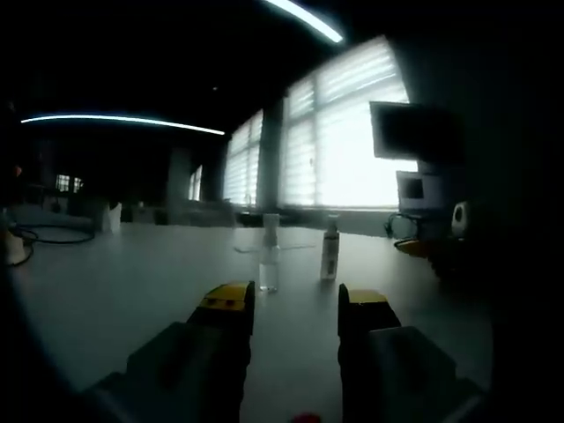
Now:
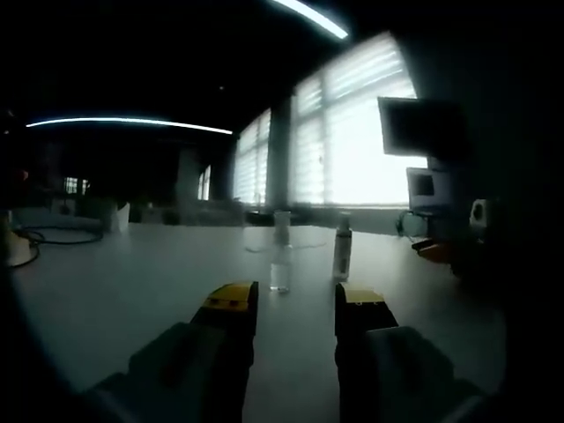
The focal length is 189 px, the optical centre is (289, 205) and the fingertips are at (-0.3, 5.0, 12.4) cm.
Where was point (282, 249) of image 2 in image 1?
[270, 250]
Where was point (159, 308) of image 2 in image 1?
[153, 308]
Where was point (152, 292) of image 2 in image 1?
[145, 292]
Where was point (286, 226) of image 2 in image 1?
[275, 227]
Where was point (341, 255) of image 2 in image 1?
[329, 256]
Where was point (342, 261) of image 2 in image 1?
[329, 262]
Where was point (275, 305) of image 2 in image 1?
[264, 304]
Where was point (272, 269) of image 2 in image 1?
[261, 269]
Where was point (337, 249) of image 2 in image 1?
[325, 251]
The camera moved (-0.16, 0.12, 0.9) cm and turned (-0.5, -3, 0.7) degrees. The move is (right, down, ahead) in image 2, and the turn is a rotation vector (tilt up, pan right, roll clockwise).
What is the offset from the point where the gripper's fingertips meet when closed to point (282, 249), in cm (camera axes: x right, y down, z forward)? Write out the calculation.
Match in image 1: (270, 250)
Lens distortion: small
Without the rotation = (270, 250) rotated by (0.5, 3, -0.7) degrees = (281, 248)
Shift in x = 281 - 282 = -1 px, too small to triangulate
Depth: about 27.2 cm
Right of the camera: about -1.0 cm
Down from the camera: about 6.5 cm
From the fingertips = (right, down, depth) - fingertips = (-1.0, 6.5, 27.2) - (-0.3, 5.0, 12.4) = (-0.7, 1.5, 14.8) cm
Between the fingers? no
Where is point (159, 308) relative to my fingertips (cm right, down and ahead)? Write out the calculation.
Match in image 1: (153, 308)
Lens distortion: too large to triangulate
Depth: about 15.7 cm
Right of the camera: about -15.2 cm
Down from the camera: about 12.2 cm
From the fingertips = (right, down, depth) - fingertips = (-15.2, 12.2, 15.7) - (-0.3, 5.0, 12.4) = (-14.9, 7.2, 3.3) cm
Between the fingers? no
